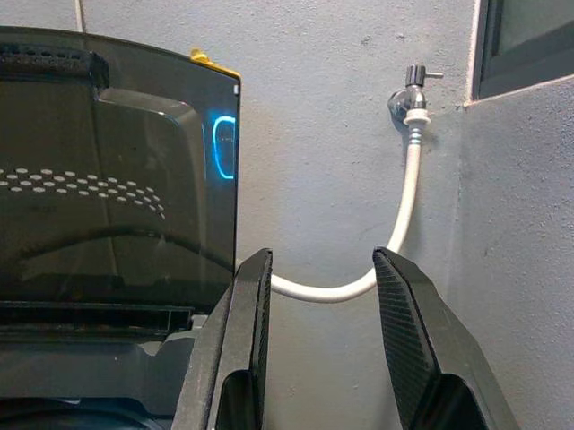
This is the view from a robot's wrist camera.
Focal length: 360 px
Say the depth of the spot at x=517, y=116.
45.0 centimeters

What's the depth to the white hose @ x=404, y=216?
47.0 centimeters

What's the camera's distance to the wall tap @ x=412, y=84?
51.8 centimeters

Who's closer to the camera, the spot at x=78, y=96 or the spot at x=379, y=129?
The spot at x=78, y=96

Which is farther out, the spot at x=56, y=379 or the spot at x=168, y=17?
The spot at x=168, y=17

